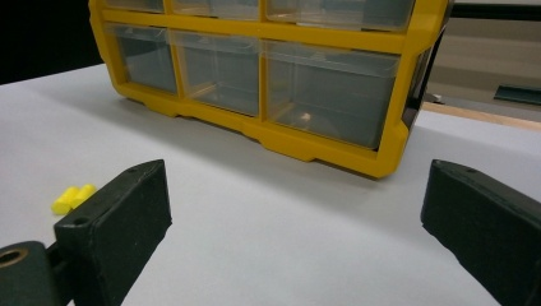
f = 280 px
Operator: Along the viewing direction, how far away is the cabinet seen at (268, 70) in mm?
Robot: The range from the camera to the cabinet seen at (268, 70) is 260 millimeters.
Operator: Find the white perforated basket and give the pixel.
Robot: I don't see any white perforated basket in this image.
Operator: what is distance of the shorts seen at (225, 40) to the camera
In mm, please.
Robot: I don't see any shorts in this image.
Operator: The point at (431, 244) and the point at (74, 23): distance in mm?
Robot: The distance of the point at (431, 244) from the point at (74, 23) is about 1515 millimeters.
